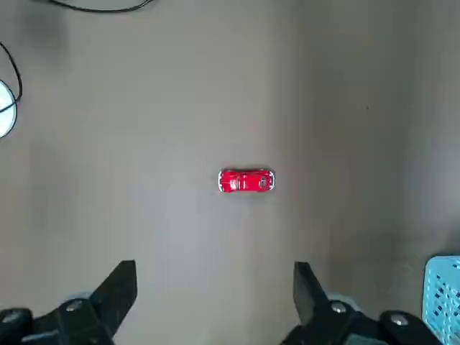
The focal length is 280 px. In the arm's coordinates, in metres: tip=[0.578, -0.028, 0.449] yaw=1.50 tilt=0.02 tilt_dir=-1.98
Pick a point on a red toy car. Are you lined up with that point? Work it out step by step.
Red toy car: pixel (233, 180)
Where the gripper would land: (234, 176)
Gap right in the picture ≈ -0.001 m
Gap up in the picture ≈ -0.007 m
Picture right, in the arm's axes = (cos(yaw), sin(yaw)) = (cos(1.50), sin(1.50)) = (0.071, 0.997)
Picture up, in the arm's axes = (-sin(yaw), cos(yaw)) = (-0.997, 0.071)
Move = gap right * picture right + gap up * picture up = -0.001 * (0.071, 0.997) + (-0.007) * (-0.997, 0.071) = (0.007, -0.001) m
New position = tip + move = (0.578, -0.028) + (0.007, -0.001) = (0.585, -0.029) m
Distance to move = sqrt(0.007^2 + (-0.001)^2) = 0.007 m
Lined up (within 0.02 m)? 0.007 < 0.02, so yes
